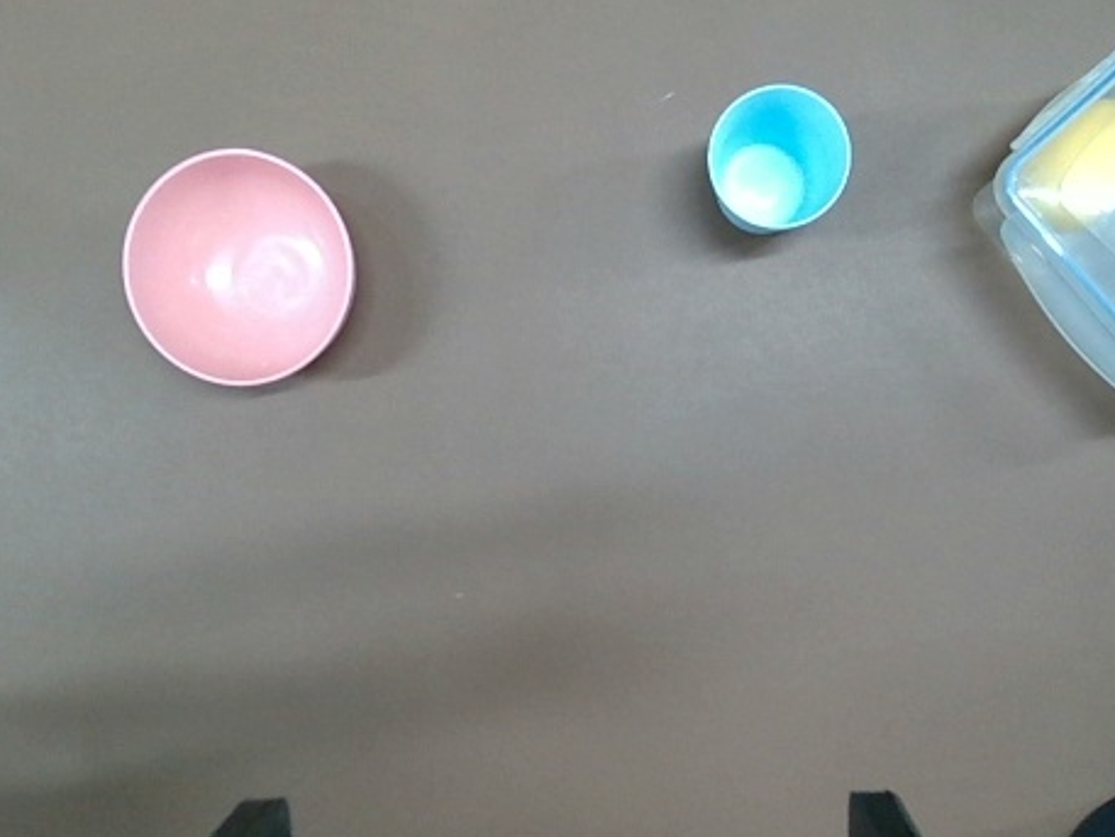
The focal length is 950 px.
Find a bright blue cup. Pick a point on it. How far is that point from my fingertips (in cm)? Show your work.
Where the fingertips would meet: at (575, 806), depth ≈ 16.4 cm
Bright blue cup: at (781, 154), depth ≈ 57.0 cm
Ahead = object depth - fingertip depth = 57.0 - 16.4 = 40.6 cm
Right of the fingertips ≈ 9.8 cm
Down from the fingertips ≈ -24.6 cm
Total distance = sqrt(ahead^2 + right^2 + down^2) = sqrt(40.6^2 + 9.8^2 + (-24.6)^2) = 48.5 cm
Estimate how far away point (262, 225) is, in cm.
57.3
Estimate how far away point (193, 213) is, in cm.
55.9
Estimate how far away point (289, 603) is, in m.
0.606
